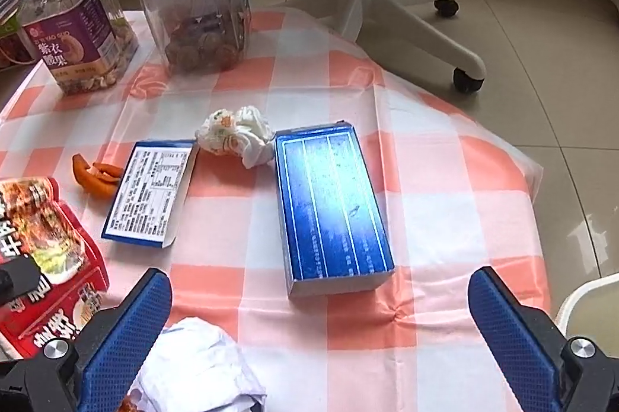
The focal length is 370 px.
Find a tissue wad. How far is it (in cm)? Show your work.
Position in the image: (236, 137)
Edge pixels: (231, 154), (251, 105)
Apparent size = √((251 - 231)² + (154 - 105)²) = 53 px
Real size ≈ 4.0 cm
Depth = focal length × real size / apparent size = 370 × 4.0 / 53 = 27.9 cm
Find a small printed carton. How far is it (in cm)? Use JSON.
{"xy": [150, 192], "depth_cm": 25.6}
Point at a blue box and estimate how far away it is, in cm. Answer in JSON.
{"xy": [331, 205], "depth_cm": 21.8}
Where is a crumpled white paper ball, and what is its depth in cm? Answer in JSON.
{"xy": [203, 389], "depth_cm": 13.4}
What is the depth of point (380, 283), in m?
0.21
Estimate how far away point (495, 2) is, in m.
0.94
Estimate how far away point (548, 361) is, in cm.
6.3
